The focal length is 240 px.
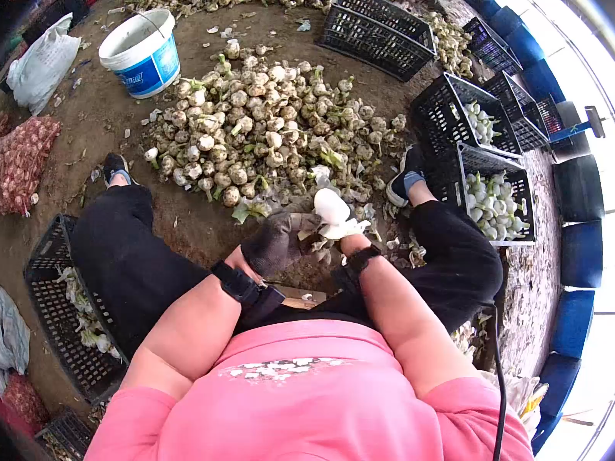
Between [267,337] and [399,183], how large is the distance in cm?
61.7

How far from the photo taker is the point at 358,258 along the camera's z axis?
39.9 cm

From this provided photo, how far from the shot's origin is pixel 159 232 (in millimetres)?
580

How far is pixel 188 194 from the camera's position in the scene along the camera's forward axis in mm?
603

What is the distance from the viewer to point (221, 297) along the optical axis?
277mm

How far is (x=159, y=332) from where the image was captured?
0.782ft

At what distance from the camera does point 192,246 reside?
60.8 cm

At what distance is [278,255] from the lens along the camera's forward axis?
30.8 centimetres

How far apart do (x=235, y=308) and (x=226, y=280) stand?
1.55 inches

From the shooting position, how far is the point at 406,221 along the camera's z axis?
2.347 feet

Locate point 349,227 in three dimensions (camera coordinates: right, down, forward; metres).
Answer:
(0.055, -0.004, 0.307)

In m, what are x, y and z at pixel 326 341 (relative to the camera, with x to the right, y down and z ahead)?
(0.022, 0.133, 0.262)

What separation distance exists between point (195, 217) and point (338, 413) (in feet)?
1.992

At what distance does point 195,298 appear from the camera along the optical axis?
10.72 inches

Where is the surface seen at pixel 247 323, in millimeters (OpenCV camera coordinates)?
(-86, 133, 314)
